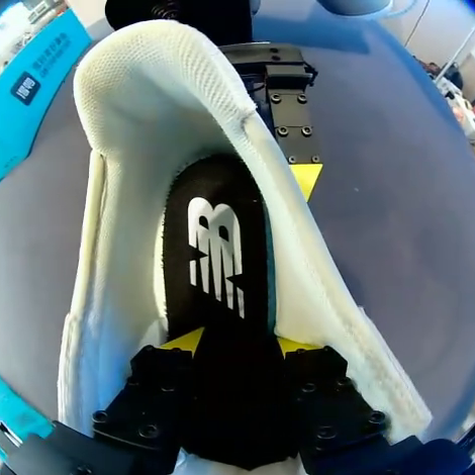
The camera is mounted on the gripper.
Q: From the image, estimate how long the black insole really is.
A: 8.7 cm.
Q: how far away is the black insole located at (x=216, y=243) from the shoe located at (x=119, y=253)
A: 4.7 cm.
